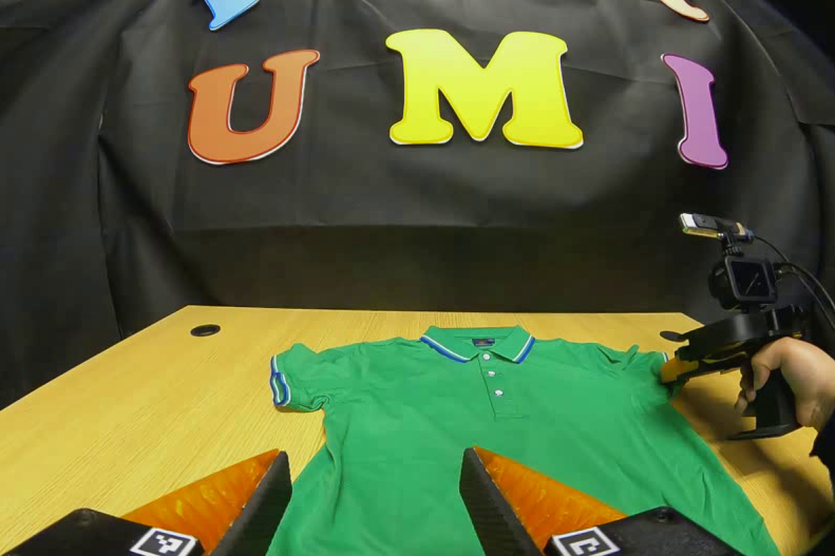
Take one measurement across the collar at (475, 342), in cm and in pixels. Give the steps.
Real size ~ 14.4 cm
Opposite edges: (422, 341), (532, 345)
Size in pixels = sqrt((532 - 422)**2 + (345 - 341)**2) = 110 px
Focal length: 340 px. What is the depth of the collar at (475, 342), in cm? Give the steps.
Depth = focal length * real size / size in pixels = 340 * 14.4 / 110 = 44.5 cm
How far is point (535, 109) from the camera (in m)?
0.437
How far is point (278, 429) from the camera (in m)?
0.271
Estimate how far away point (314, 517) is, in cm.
17.9
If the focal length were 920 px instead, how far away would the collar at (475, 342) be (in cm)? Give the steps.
Depth = focal length * real size / size in pixels = 920 * 14.4 / 110 = 120.4 cm
